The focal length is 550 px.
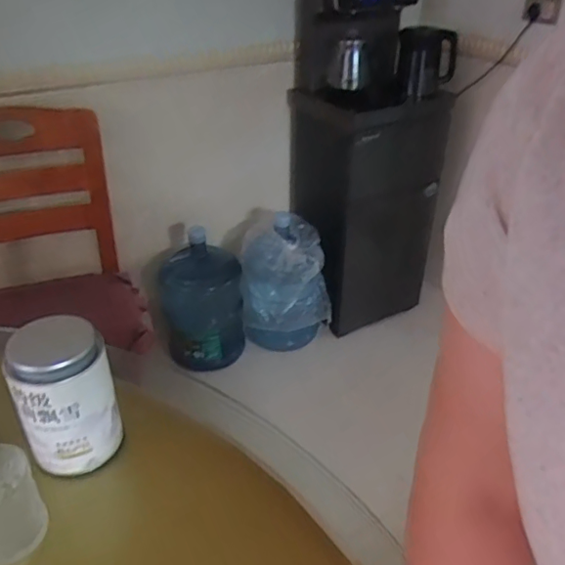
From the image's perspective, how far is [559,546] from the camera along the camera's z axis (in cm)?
25.9

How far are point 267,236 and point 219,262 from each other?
0.170 m

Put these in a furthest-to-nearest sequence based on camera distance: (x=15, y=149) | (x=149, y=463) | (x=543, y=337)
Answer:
(x=15, y=149), (x=149, y=463), (x=543, y=337)

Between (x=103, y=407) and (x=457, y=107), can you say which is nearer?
(x=103, y=407)

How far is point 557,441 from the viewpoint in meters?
0.249

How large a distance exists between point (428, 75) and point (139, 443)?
134.9 centimetres

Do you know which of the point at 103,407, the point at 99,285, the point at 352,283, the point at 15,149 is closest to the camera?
the point at 103,407

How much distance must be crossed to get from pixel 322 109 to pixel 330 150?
0.381 feet

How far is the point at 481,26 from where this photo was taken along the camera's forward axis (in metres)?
1.675

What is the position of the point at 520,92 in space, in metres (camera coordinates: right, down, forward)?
(0.101, -0.080, 0.232)

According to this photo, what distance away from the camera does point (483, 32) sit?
1.680 metres

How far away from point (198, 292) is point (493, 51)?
117.8cm

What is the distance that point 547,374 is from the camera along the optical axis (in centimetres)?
24.6

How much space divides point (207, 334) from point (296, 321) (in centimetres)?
28.5

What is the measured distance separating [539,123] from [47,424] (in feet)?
1.798

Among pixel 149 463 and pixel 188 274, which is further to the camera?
pixel 188 274

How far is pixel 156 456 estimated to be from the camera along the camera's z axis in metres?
0.675

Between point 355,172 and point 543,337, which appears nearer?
point 543,337

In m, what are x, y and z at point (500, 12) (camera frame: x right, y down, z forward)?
(0.667, -0.825, 1.679)

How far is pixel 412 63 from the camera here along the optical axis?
1586 millimetres

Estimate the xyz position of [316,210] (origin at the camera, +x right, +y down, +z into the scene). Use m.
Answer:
(0.099, -0.211, 1.617)

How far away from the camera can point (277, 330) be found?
5.747 feet

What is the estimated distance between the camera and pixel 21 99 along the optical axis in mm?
1470
